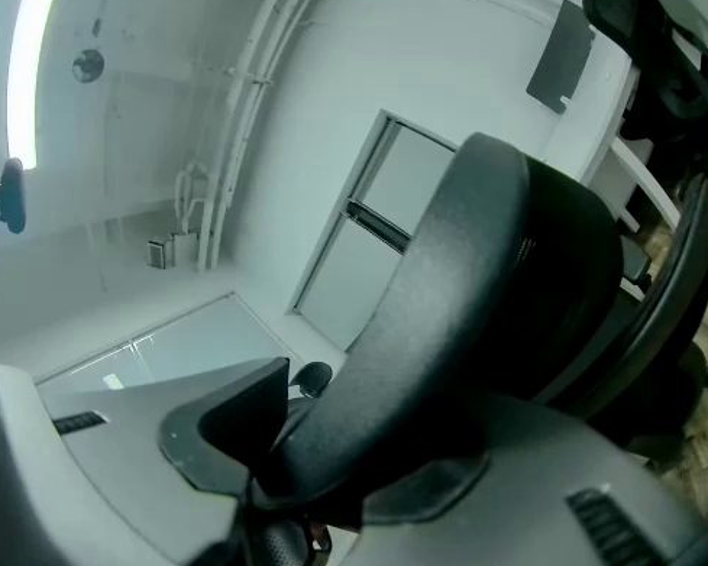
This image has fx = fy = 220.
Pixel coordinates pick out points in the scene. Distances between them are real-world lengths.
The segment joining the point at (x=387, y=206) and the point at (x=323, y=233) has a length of 1.8 feet.
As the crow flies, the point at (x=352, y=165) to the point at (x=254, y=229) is 4.2 feet.
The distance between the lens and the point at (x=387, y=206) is 5.3 feet.
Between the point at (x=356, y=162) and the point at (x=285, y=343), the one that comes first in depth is the point at (x=356, y=162).
